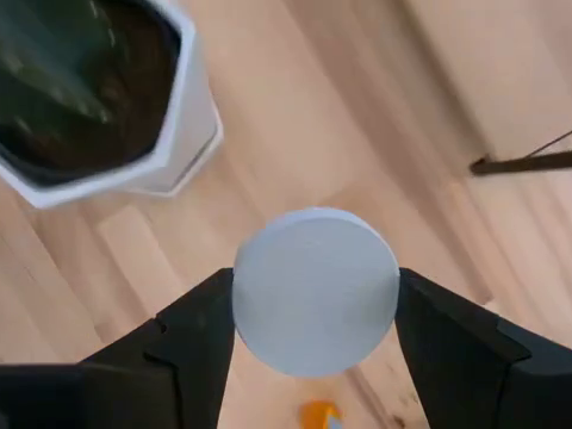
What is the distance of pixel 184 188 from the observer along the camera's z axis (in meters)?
0.34

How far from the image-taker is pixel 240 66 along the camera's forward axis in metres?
0.34

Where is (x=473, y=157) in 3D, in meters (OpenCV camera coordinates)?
(0.164, -0.049, 0.336)

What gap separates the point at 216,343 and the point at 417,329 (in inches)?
1.80

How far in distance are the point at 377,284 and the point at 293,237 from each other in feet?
0.08

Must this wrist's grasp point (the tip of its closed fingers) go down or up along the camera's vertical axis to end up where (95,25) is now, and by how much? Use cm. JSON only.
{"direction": "up", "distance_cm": 9.9}

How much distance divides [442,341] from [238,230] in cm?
27.4

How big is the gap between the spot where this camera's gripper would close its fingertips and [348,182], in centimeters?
23.8

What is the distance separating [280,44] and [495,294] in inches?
11.44

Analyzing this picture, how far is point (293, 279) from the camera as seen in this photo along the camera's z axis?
0.329 ft

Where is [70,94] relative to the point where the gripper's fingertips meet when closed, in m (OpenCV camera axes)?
(-0.095, -0.067, 0.043)

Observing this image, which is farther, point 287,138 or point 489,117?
point 287,138

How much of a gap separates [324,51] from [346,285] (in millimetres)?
282

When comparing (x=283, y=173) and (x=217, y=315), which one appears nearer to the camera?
(x=217, y=315)

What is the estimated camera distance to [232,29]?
0.33 meters

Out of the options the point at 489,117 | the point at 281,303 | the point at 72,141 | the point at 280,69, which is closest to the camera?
the point at 281,303

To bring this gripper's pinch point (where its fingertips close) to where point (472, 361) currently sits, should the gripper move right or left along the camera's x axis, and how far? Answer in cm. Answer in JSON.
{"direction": "right", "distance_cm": 2.4}

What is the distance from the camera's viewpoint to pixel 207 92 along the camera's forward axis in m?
0.26

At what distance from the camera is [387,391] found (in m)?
0.34

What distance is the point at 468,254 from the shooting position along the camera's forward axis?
33.9cm

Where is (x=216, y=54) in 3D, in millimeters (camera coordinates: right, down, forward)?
(-61, -140, 335)

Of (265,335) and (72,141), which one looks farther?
(72,141)

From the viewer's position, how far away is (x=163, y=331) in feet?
0.22

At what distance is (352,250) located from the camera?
0.10 meters

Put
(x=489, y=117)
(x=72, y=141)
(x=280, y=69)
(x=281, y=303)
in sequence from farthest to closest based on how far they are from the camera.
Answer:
(x=280, y=69) > (x=489, y=117) > (x=72, y=141) > (x=281, y=303)

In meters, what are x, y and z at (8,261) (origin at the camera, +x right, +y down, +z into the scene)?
(-0.254, 0.043, 0.346)

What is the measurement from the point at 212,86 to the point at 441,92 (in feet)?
0.65
